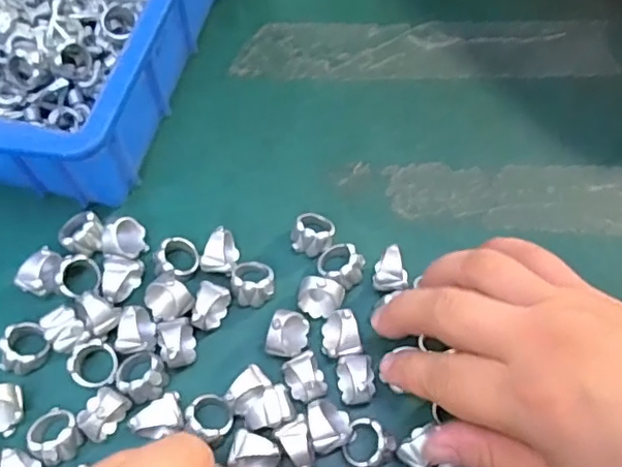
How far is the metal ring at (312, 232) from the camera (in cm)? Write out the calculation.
Edge pixels: (290, 233), (335, 233)
Actual size ≈ 2.3 cm
Size in the image = 335 - 290 = 45 px
Focal length ≈ 590 px
Distance from the camera = focal length · actual size / size in the image = 590 · 2.3 / 45 = 30.2 cm
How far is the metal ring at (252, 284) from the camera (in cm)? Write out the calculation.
Edge pixels: (252, 261), (252, 307)
Actual size ≈ 2.3 cm
Size in the image = 307 - 261 = 46 px
Distance from the camera = focal length · actual size / size in the image = 590 · 2.3 / 46 = 29.5 cm
